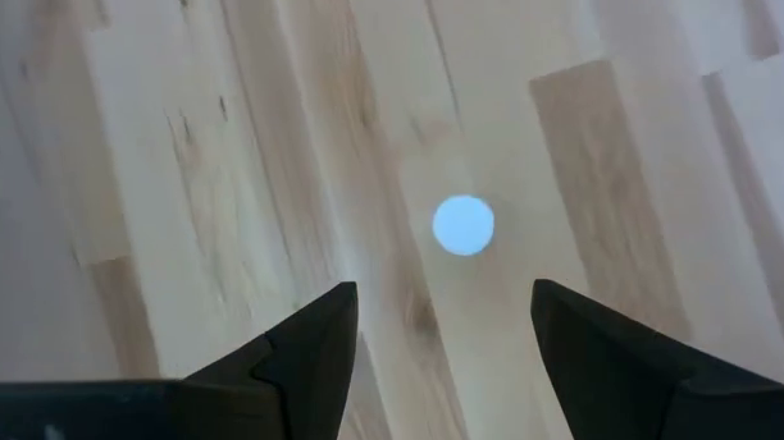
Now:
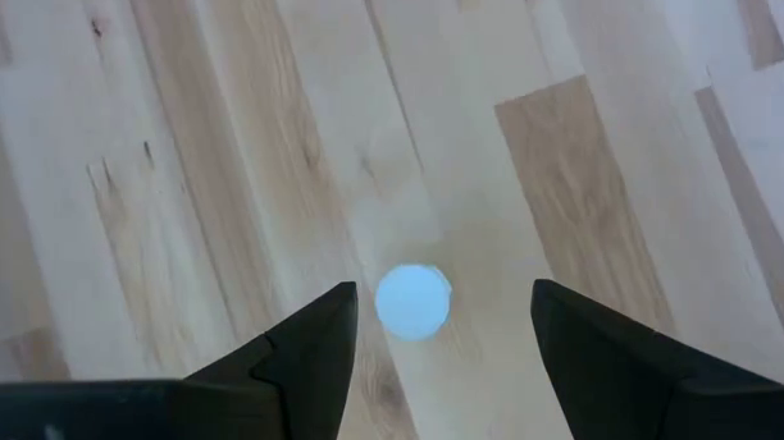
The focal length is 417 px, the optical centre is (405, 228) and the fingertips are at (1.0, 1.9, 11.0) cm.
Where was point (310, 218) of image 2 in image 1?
[364, 170]
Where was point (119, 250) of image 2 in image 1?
[193, 192]
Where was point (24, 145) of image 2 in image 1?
[115, 97]
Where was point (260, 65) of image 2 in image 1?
[325, 34]
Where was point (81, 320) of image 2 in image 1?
[156, 253]
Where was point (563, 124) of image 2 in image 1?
[586, 101]
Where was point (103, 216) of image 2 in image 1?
[180, 163]
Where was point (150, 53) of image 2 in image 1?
[229, 21]
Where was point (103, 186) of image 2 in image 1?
[181, 135]
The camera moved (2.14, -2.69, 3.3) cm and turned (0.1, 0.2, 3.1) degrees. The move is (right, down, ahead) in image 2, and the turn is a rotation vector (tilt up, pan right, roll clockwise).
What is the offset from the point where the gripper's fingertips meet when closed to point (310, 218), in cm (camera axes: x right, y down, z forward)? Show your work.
Match in image 1: (364, 170)
Lens distortion: small
With the camera's turn undone = (364, 170) rotated by (-0.1, -0.2, -3.1) degrees = (359, 173)
Parallax in x = 359 - 310 = 49 px
Pixels from centre = 359 - 405 = -46 px
Depth = (focal length · move right - pixels from centre · move ahead) / parallax = (417 · 2.14 - (-46) · 3.3) / 49 = (892.38 - (-151.8)) / 49 = 1044.18 / 49 = 21.3 cm
Right of the camera = (x - centre x) · depth / focal length = (310 - 405) · 21.3 / 417 = -4.9 cm
Down from the camera = (y - centre y) · depth / focal length = (218 - 228) · 21.3 / 417 = -0.5 cm
Offset = (right, down, depth) - fingertips = (-4.9, -0.5, 21.3) - (1.0, 1.9, 11.0) = (-5.9, -2.4, 10.3) cm
Between the fingers? no
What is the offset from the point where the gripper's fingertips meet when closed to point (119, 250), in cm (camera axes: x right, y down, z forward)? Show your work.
Match in image 1: (193, 192)
Lens distortion: small
With the camera's turn undone = (193, 192) rotated by (-0.1, -0.2, -3.1) degrees = (190, 204)
Parallax in x = 190 - 119 = 71 px
Pixels from centre = 190 - 405 = -215 px
Depth = (focal length · move right - pixels from centre · move ahead) / parallax = (417 · 2.14 - (-215) · 3.3) / 71 = (892.38 - (-709.5)) / 71 = 1601.88 / 71 = 22.6 cm
Right of the camera ≈ -15.8 cm
Down from the camera ≈ 1.2 cm
Offset = (right, down, depth) - fingertips = (-15.8, 1.2, 22.6) - (1.0, 1.9, 11.0) = (-16.8, -0.7, 11.6) cm
Between the fingers? no
